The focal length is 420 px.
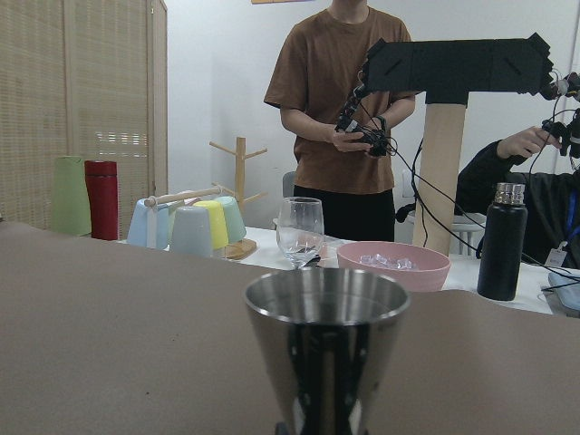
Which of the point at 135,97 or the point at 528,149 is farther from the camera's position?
the point at 135,97

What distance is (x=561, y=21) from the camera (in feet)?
6.717

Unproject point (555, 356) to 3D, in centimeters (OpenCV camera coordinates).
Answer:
(24.1, 12.4, 38.1)

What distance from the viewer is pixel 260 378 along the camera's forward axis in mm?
328

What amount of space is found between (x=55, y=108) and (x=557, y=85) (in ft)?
5.066

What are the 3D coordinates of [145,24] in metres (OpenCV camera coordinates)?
(-0.642, -0.868, 1.862)

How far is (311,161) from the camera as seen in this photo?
5.029 feet

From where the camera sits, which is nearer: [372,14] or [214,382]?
[214,382]

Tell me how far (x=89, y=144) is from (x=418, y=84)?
1.270m

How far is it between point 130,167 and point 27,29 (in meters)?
0.669

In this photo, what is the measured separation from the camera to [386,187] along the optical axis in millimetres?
1528

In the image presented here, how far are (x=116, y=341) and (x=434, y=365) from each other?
27.8cm

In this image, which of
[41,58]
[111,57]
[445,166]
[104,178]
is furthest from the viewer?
[111,57]

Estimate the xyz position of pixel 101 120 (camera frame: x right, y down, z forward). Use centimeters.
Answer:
(-76.6, -40.5, 170.5)

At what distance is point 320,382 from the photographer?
0.582ft

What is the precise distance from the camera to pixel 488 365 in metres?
0.362

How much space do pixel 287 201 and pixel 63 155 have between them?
1.238m

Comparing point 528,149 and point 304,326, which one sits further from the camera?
point 528,149

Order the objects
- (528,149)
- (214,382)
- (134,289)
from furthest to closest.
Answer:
1. (528,149)
2. (134,289)
3. (214,382)

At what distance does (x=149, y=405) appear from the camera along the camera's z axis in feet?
0.946

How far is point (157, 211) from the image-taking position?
0.744 m

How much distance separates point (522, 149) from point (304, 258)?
82.7 cm

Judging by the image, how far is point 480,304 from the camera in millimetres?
495
